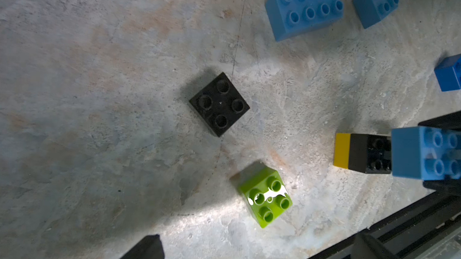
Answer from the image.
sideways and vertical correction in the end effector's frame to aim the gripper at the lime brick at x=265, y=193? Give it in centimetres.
The alignment correction needed for the lime brick at x=265, y=193 in the gripper's own frame is 0.6 centimetres to the right and 2.3 centimetres down.
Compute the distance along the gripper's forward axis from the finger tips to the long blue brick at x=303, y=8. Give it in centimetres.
About 12.9 centimetres.
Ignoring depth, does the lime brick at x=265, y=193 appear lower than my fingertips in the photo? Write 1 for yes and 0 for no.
0.
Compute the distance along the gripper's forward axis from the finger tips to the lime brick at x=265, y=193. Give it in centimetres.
About 5.6 centimetres.
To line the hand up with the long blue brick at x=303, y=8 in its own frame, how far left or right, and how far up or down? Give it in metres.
Move the gripper 0.039 metres to the right and 0.097 metres up.
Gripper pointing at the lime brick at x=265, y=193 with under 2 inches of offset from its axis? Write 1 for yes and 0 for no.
1
